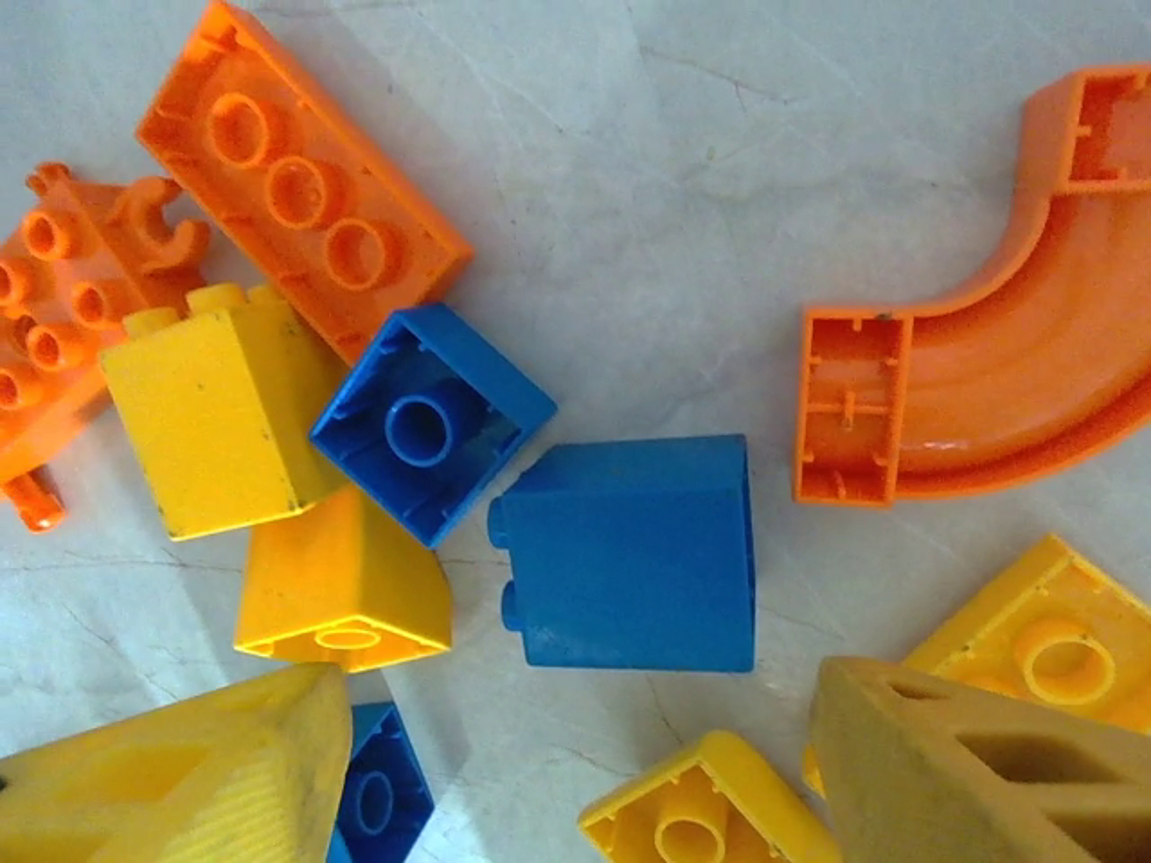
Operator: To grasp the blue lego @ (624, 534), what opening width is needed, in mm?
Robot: 39
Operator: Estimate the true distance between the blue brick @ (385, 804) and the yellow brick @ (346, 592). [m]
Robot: 0.07
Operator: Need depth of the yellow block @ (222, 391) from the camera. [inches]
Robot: 5
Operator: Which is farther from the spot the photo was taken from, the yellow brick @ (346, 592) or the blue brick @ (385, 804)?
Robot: blue brick
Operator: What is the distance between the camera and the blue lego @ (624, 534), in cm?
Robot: 11
